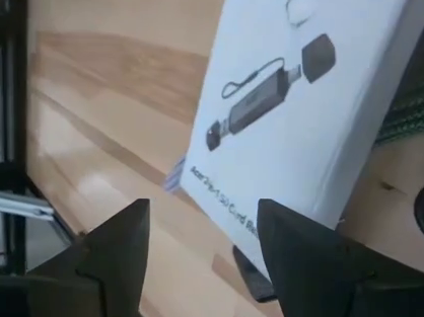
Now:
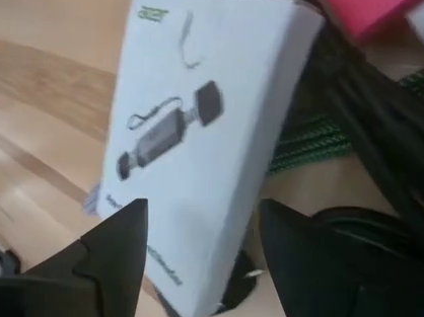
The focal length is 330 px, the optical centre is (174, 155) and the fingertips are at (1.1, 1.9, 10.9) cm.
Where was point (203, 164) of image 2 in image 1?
[308, 122]
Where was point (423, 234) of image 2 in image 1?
out of view
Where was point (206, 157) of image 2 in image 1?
[311, 114]
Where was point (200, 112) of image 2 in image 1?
[305, 69]
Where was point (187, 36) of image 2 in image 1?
out of view
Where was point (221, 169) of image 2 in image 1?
[329, 125]
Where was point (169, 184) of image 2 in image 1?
[263, 152]
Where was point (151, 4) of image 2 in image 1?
out of view
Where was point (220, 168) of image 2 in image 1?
[328, 124]
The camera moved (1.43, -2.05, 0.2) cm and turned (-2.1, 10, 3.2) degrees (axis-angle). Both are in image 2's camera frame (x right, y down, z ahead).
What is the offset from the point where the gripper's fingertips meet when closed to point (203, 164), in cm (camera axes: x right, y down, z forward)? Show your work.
In image 1: (308, 122)
Lens distortion: small
Without the rotation = (308, 122) rotated by (2.1, -10, -3.2) degrees = (243, 106)
Disparity in y = 106 - 164 = -58 px
Pixels from centre = 106 - 155 = -49 px
Depth = (focal length * move down - pixels from centre * move ahead) / disparity = (330 * (-2.05) - (-49) * 0.2) / (-58) = (-676.5 - (-9.8)) / (-58) = -666.7 / (-58) = 11.5 cm
Right of the camera = (x - centre x) * depth / focal length = (203 - 174) * 11.5 / 330 = 1.0 cm
Down from the camera = (y - centre y) * depth / focal length = (164 - 155) * 11.5 / 330 = 0.3 cm
Offset = (right, down, depth) - fingertips = (1.0, 0.3, 11.5) - (1.1, 1.9, 10.9) = (-0.1, -1.6, 0.6) cm
Between the fingers? maybe
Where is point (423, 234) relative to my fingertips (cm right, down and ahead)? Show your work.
In image 1: out of view, so can't triangulate
Depth by eye ~ 9.1 cm
Right of the camera = (x - centre x) * depth / focal length = (423 - 174) * 9.1 / 330 = 6.9 cm
Down from the camera = (y - centre y) * depth / focal length = (234 - 155) * 9.1 / 330 = 2.2 cm
Offset = (right, down, depth) - fingertips = (6.9, 2.2, 9.1) - (1.1, 1.9, 10.9) = (5.8, 0.3, -1.8) cm
Between the fingers? no
